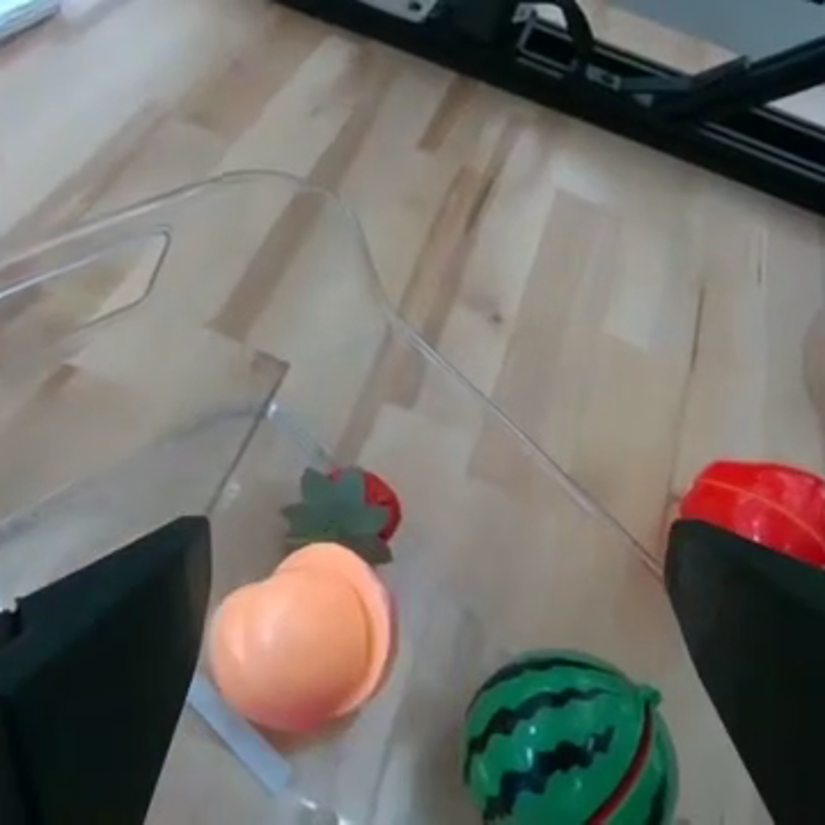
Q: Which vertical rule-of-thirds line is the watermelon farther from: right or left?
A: left
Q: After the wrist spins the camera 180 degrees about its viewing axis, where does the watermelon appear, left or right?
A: left
